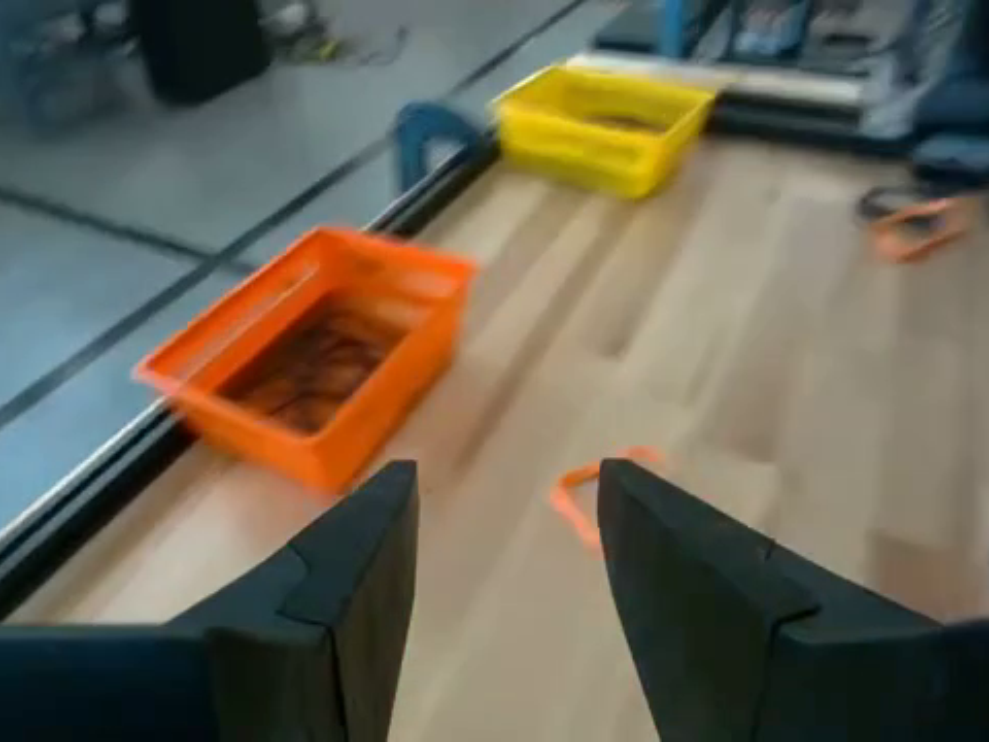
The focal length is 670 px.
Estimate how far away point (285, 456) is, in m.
0.303
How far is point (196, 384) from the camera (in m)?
0.347
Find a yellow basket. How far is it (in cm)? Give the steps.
Location: (612, 157)
Edges: (494, 105), (689, 148)
Span in pixels = √((689 - 494)² + (148 - 105)²) = 200 px
Real span ≈ 16.1 cm
Depth = focal length · real span / span in pixels = 670 · 16.1 / 200 = 53.9 cm
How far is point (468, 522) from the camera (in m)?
0.310
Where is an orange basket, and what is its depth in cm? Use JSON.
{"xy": [293, 374], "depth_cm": 38.5}
